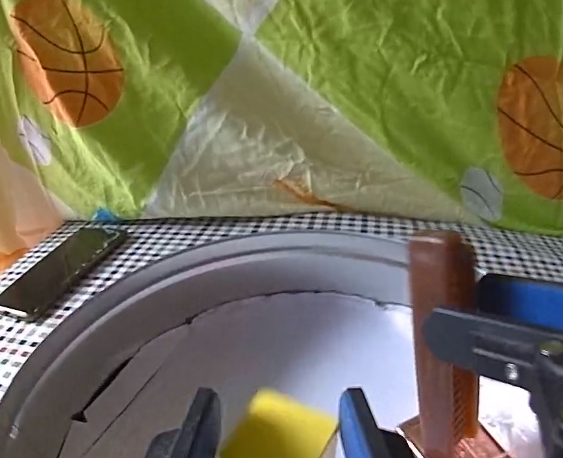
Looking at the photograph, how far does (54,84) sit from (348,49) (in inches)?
11.65

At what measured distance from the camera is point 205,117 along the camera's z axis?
1.283ft

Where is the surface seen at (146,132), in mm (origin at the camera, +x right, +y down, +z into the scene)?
(-140, -105, 392)

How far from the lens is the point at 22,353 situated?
24.4 cm

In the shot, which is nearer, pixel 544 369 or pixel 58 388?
pixel 544 369

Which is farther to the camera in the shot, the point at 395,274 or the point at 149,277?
the point at 395,274

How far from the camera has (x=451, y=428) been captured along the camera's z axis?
13.5 centimetres

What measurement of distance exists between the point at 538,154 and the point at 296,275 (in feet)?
0.991

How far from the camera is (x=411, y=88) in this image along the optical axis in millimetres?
351

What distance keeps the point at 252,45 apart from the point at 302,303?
25.2cm

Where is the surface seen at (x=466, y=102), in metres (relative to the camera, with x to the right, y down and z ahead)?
(0.178, -0.130, 0.345)

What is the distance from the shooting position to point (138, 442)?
17.4cm

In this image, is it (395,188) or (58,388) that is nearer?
(58,388)

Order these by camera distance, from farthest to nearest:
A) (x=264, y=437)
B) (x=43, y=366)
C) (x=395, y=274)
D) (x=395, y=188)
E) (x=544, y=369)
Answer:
(x=395, y=188)
(x=395, y=274)
(x=43, y=366)
(x=264, y=437)
(x=544, y=369)

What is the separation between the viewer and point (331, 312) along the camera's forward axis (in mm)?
259

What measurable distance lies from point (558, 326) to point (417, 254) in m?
0.058

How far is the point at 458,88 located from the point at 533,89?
8.4 centimetres

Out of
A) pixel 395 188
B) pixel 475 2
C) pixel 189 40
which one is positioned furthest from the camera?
pixel 395 188

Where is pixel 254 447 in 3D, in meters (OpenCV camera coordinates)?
(-0.007, 0.059, 0.096)

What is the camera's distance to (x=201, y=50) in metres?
0.362

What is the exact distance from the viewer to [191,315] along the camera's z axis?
249mm

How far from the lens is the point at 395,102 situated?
364 mm

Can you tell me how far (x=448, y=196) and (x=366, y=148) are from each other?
0.108 meters
